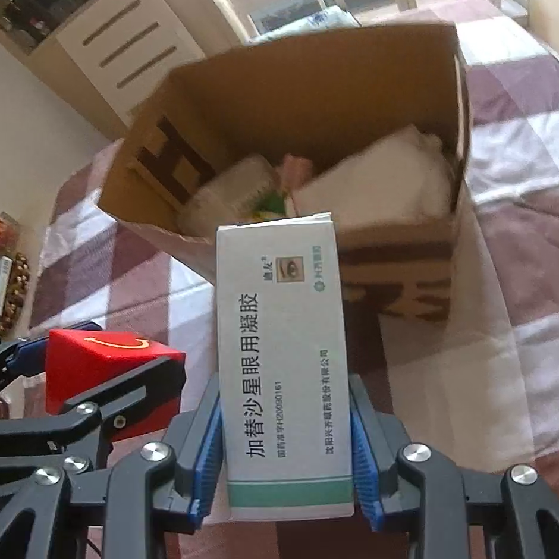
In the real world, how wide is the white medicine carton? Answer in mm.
36 millimeters
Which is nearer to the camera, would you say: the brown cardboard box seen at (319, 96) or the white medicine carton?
the white medicine carton
